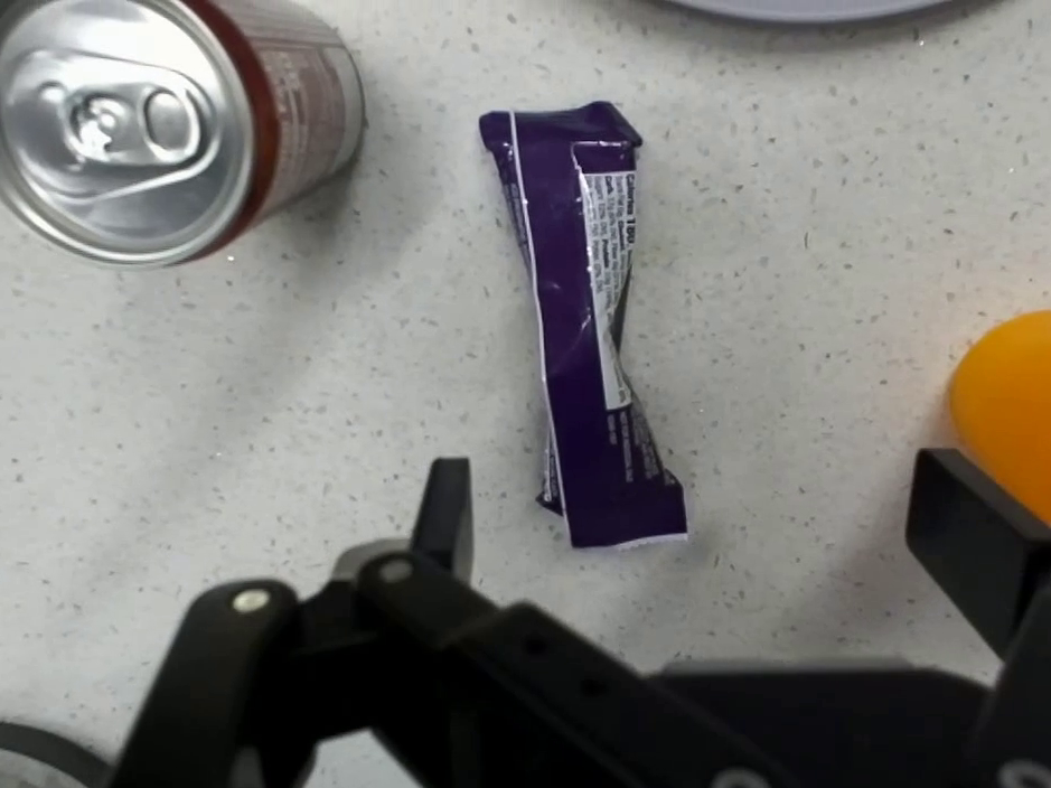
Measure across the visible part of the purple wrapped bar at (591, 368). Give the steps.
Real size ~ 14.1 cm
Edges: (557, 111), (615, 546)
Size in the image = sqrt((615 - 557)**2 + (546 - 111)**2) = 439 px
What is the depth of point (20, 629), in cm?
31.9
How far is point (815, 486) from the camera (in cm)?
29.7
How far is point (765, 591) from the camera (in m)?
0.31
